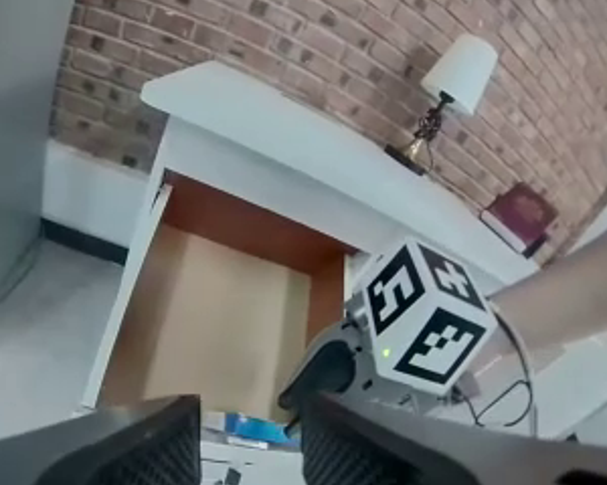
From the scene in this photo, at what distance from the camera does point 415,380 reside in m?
0.199

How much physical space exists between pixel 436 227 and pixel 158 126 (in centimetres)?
76.3

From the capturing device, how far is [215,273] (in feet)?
1.482

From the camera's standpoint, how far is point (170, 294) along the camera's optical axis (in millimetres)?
399

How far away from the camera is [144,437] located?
0.197 feet

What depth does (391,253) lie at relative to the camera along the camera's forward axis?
0.240 m

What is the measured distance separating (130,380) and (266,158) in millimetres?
319

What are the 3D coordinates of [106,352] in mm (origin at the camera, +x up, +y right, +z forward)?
(-109, -186, 243)

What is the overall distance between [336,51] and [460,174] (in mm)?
607

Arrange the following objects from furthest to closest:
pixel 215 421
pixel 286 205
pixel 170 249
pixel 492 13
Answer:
pixel 492 13
pixel 170 249
pixel 286 205
pixel 215 421

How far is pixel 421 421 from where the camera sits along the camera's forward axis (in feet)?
0.232

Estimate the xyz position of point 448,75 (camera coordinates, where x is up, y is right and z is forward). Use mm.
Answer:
(410, 372, 691)

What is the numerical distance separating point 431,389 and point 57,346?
0.893 metres

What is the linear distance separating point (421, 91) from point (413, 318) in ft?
2.875

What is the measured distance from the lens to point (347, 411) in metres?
0.086

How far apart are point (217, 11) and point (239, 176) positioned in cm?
60.0

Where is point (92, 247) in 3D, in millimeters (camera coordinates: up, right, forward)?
(-18, -719, 883)

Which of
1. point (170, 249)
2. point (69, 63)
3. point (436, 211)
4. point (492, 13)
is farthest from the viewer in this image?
point (492, 13)

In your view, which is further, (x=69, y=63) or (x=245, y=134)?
(x=69, y=63)

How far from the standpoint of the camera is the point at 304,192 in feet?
1.191

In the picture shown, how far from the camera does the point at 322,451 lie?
89 mm

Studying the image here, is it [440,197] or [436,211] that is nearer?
[436,211]
